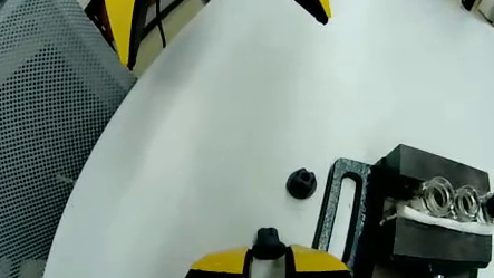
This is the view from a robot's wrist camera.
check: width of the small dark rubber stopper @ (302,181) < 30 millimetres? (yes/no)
Yes.

